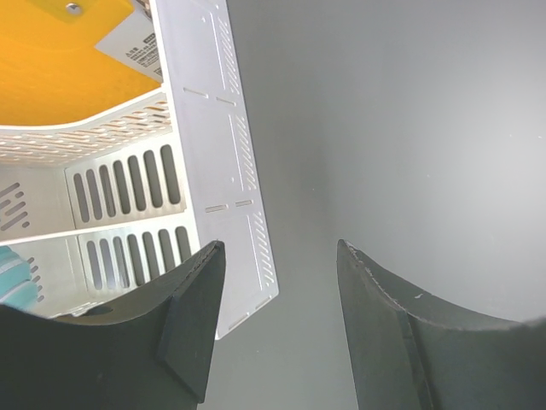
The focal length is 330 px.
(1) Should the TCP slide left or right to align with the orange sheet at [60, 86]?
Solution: left
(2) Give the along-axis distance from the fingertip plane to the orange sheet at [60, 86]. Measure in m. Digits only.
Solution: 0.151
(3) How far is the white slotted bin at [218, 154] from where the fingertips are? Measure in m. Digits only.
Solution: 0.116
